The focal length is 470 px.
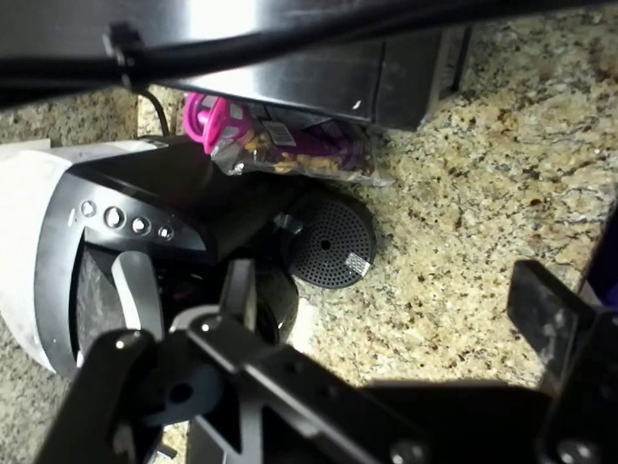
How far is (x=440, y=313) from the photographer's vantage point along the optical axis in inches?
23.62

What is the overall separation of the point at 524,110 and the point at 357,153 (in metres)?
0.177

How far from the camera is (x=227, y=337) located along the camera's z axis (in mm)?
110

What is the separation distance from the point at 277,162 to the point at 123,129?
30.5 centimetres

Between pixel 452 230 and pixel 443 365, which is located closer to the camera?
pixel 452 230

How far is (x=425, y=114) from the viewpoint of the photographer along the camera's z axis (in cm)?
25.2

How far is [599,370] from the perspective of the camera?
0.093 meters

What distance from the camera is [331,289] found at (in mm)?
649

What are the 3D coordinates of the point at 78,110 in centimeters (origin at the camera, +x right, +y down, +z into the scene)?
(-28.3, -14.9, 57.3)

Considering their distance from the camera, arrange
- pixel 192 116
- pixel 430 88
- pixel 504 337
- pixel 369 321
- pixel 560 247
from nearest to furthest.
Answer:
pixel 430 88
pixel 192 116
pixel 560 247
pixel 504 337
pixel 369 321

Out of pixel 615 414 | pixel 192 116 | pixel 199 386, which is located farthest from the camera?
pixel 192 116

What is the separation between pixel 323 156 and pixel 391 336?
0.280 m

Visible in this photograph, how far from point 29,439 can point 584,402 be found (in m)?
0.751

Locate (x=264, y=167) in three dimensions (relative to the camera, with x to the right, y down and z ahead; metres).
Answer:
(-0.045, -0.065, 0.475)

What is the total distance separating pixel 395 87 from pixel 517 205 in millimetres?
335

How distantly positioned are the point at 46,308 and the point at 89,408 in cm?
34.5

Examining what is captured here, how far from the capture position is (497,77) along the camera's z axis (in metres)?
0.497

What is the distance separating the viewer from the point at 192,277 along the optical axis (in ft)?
1.141

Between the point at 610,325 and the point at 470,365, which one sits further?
the point at 470,365

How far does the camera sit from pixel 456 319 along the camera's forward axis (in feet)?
1.948

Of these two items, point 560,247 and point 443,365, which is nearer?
point 560,247

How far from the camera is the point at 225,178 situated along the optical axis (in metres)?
0.447

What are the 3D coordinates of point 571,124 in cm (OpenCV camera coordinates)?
(26.6, -10.9, 48.6)
